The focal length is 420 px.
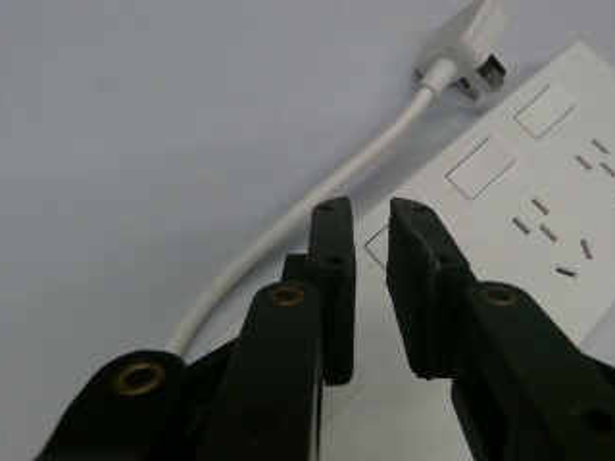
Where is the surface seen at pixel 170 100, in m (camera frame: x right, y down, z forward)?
(-0.061, -0.058, 0.193)

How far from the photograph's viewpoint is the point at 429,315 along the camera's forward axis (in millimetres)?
76

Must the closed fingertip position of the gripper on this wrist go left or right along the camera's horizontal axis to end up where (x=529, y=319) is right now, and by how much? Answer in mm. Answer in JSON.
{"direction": "right", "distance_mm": 16}

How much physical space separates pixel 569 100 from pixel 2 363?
24.6 centimetres

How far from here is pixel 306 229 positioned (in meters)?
0.176

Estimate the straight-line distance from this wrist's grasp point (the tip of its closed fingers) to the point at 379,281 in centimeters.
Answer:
3.7

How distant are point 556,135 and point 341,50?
109mm

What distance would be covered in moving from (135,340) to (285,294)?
0.107m

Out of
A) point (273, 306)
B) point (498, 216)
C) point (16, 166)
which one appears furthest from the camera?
point (16, 166)

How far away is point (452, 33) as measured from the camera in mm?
182

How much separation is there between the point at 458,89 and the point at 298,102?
81 millimetres

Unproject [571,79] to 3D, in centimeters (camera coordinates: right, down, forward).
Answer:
(12.1, -6.9, 18.0)

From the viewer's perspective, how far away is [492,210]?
0.155m

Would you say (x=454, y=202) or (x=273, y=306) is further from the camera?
(x=454, y=202)

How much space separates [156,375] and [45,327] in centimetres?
12.4

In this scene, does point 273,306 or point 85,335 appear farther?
point 85,335

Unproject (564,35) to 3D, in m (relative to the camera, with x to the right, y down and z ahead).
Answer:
(0.144, -0.110, 0.222)

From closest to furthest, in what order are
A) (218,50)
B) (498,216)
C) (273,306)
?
(273,306)
(498,216)
(218,50)

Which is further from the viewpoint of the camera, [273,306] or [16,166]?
[16,166]

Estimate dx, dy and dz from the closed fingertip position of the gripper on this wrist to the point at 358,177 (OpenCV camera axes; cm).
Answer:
(0.4, -2.6, 7.6)

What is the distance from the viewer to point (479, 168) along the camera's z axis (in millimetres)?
161

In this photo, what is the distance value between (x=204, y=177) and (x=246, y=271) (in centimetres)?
4.7

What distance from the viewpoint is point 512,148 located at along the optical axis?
0.165 meters

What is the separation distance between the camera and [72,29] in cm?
20.1

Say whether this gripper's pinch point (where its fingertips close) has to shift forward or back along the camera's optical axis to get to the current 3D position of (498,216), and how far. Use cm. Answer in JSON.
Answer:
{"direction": "forward", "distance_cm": 4.4}

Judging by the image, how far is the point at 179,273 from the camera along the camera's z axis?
0.167 metres

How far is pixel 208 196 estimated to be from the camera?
17.9 centimetres
